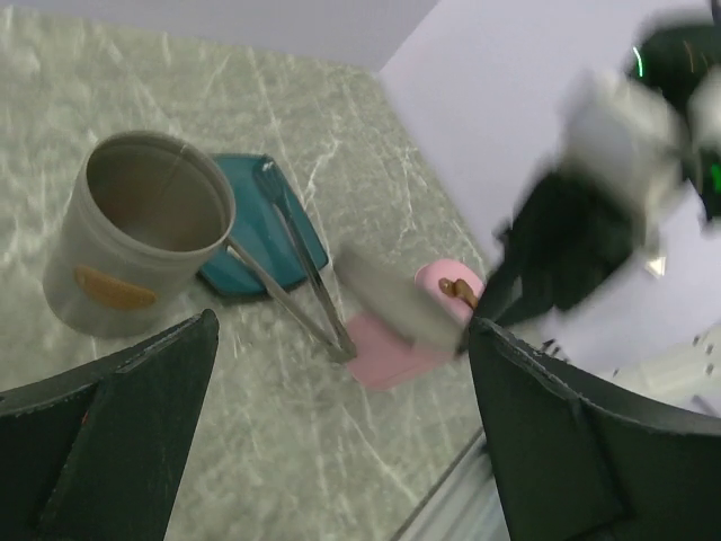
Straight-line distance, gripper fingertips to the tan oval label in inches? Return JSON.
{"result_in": 9.3}
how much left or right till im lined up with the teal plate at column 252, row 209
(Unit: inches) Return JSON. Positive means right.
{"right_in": -5.0}
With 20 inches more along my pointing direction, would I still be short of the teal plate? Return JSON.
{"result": false}
